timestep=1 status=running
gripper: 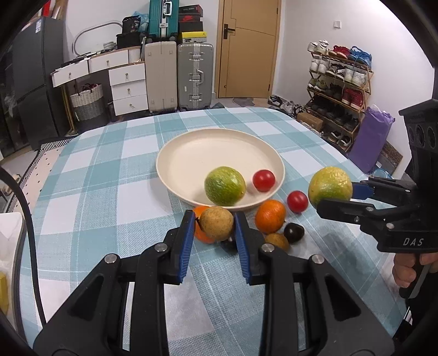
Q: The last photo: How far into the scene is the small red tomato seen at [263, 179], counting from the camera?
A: About 223 mm.
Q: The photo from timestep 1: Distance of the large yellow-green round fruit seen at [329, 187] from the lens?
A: About 125 mm.
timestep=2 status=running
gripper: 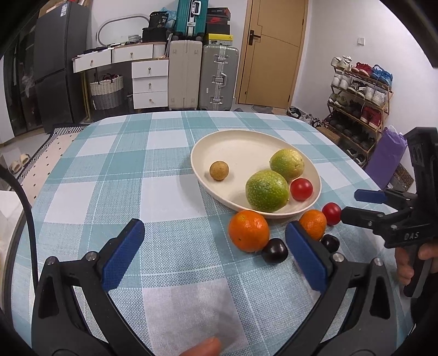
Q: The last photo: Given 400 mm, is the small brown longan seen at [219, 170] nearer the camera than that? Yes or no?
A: Yes.
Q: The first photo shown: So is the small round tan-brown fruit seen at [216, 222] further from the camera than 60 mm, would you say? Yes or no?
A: Yes.
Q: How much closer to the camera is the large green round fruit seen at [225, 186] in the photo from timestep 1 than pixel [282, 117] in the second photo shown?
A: 332 mm.
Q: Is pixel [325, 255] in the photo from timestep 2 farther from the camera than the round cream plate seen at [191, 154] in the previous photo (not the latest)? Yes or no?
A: No.
